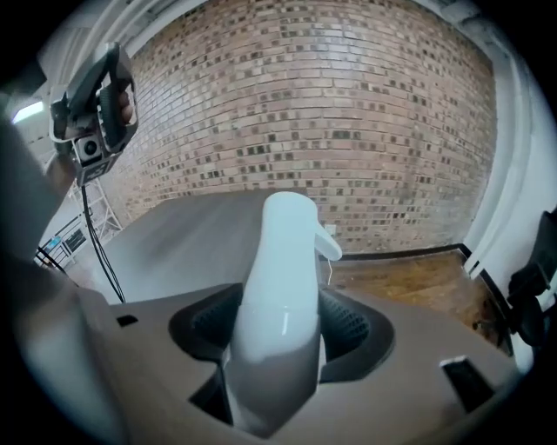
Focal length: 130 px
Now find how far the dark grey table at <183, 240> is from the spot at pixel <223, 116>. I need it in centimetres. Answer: 75.6 centimeters
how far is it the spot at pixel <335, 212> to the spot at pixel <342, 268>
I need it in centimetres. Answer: 54.4 centimeters
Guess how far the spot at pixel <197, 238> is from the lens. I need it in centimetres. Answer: 42.4 centimeters
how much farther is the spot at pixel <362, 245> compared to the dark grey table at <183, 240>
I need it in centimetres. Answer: 59.3 centimeters
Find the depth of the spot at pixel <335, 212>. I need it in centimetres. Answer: 89.9 centimeters
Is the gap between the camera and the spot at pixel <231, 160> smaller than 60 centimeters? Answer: Nope
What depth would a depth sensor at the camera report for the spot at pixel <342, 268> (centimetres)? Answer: 106.5 centimeters
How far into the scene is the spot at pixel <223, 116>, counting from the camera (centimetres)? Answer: 65.2 centimeters
